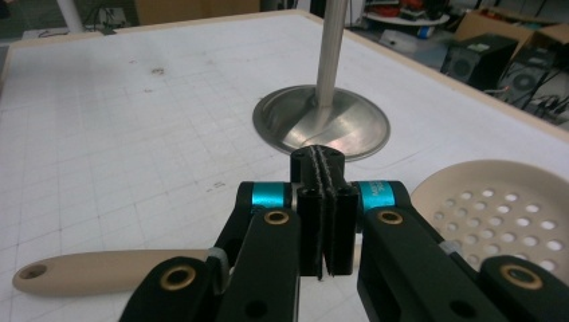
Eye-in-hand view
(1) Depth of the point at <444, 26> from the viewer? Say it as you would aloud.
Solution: two thousand seven hundred seventy-five millimetres
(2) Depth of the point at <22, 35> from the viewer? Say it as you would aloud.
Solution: two thousand seventy-four millimetres
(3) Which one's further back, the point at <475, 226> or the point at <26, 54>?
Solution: the point at <26, 54>
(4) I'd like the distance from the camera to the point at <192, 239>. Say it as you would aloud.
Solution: one hundred ninety-nine millimetres
